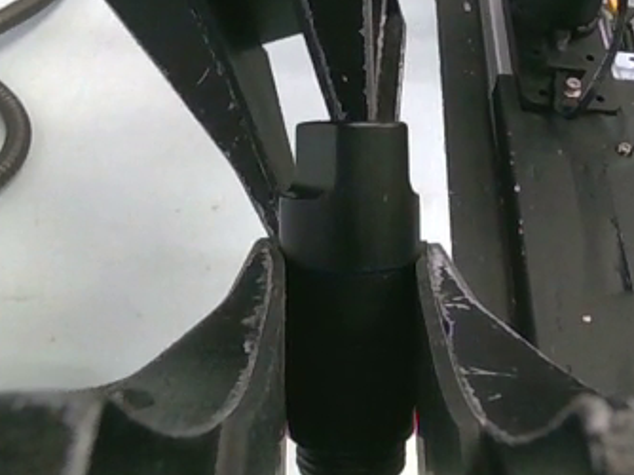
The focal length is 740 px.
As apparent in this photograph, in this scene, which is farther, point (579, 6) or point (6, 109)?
point (579, 6)

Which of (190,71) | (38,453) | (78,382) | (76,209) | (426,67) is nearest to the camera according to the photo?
(38,453)

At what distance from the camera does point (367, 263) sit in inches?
4.93

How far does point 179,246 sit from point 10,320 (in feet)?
0.289

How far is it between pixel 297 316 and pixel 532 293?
0.980 ft

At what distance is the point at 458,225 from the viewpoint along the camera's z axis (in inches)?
17.13

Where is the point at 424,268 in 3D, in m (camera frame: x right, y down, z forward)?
(0.019, 0.005, 0.129)

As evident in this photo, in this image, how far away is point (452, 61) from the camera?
0.517m

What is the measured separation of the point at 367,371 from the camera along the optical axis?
0.419 feet

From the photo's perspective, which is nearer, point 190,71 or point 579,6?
point 190,71

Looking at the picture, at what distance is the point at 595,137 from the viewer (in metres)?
0.470

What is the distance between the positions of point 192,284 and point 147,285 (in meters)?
0.023

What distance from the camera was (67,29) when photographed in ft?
1.613

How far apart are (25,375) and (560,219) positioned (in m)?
0.298

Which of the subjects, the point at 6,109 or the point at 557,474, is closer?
the point at 557,474

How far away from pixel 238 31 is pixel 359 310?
8.5cm

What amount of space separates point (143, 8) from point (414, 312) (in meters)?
0.089

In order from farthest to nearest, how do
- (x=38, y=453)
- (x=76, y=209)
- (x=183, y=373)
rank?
(x=76, y=209)
(x=183, y=373)
(x=38, y=453)

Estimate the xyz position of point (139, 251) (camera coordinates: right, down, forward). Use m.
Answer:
(-0.093, 0.007, 0.403)

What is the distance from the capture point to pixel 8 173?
1.358ft

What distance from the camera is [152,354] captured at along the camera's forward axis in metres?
0.372

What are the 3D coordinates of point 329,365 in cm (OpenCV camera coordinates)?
(0.2, 2.1, 12.8)

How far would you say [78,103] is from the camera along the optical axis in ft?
1.496
